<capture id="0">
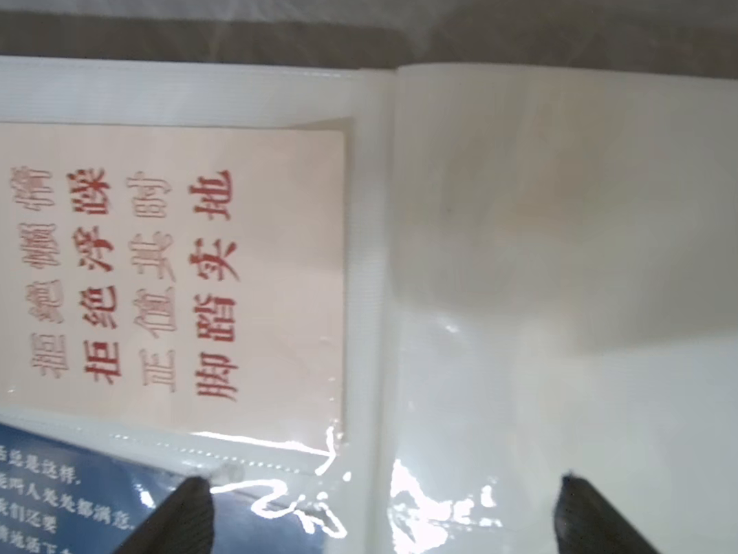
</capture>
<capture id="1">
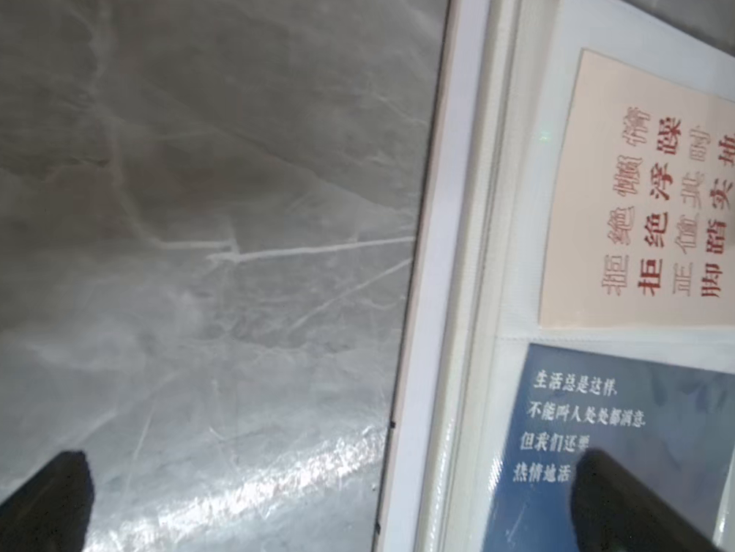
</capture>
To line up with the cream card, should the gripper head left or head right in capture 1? right
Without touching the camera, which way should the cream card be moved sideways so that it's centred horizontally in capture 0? right
